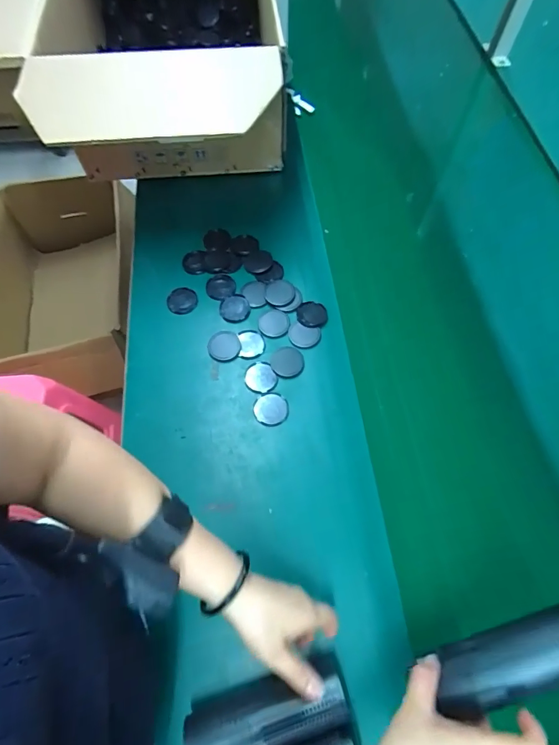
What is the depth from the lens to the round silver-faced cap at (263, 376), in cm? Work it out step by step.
Opposite edges: (244, 379), (278, 379)
Actual span across the line of sight ≈ 5.1 cm
Span in pixels = 278 − 244 = 34 px
Focal length ≈ 390 px
Depth = focal length × actual span / span in pixels = 390 × 5.1 / 34 = 58.5 cm
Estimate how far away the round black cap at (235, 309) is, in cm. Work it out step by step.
Opposite edges: (219, 309), (250, 309)
Actual span across the line of sight ≈ 5.2 cm
Span in pixels = 250 − 219 = 31 px
Depth = focal length × actual span / span in pixels = 390 × 5.2 / 31 = 65.4 cm
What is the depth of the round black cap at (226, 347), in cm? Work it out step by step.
Opposite edges: (207, 347), (241, 347)
Actual span across the line of sight ≈ 5.4 cm
Span in pixels = 241 − 207 = 34 px
Depth = focal length × actual span / span in pixels = 390 × 5.4 / 34 = 61.9 cm
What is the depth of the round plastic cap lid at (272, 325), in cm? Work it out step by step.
Opposite edges: (258, 323), (290, 323)
Actual span across the line of sight ≈ 5.2 cm
Span in pixels = 290 − 258 = 32 px
Depth = focal length × actual span / span in pixels = 390 × 5.2 / 32 = 63.4 cm
